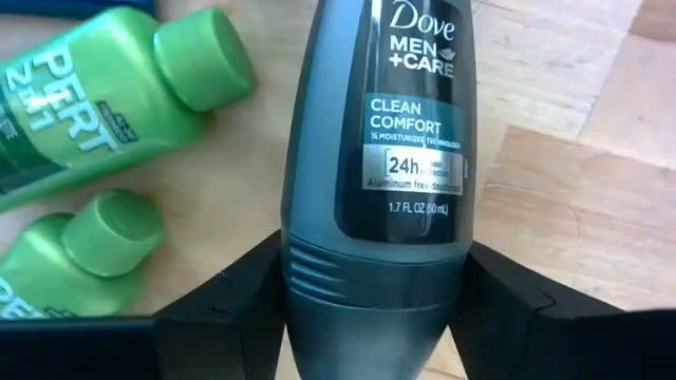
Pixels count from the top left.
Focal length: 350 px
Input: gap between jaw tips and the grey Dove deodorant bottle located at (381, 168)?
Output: 4.6 centimeters away.
